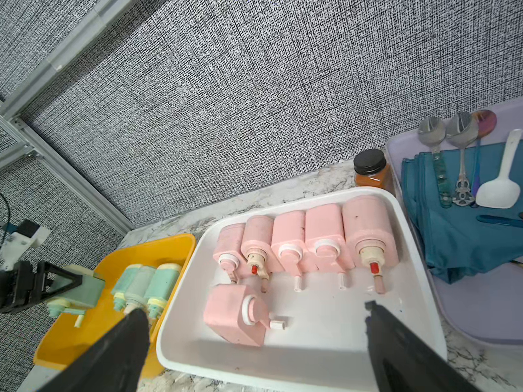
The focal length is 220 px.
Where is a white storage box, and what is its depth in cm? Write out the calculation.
Position in the image: (312, 359)
Edge pixels: (157, 339), (427, 280)
Size in the image = √((427 − 157)² + (339 − 280)²) = 276 px
True size ≈ 35.9 cm
Depth = focal length × true size ÷ size in the image = 220 × 35.9 ÷ 276 = 28.6 cm
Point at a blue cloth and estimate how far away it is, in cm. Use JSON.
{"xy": [466, 246], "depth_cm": 25.9}
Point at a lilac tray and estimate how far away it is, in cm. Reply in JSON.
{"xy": [506, 307], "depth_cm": 23.4}
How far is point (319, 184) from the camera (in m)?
0.528
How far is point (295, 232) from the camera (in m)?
0.343
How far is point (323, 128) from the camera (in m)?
0.547
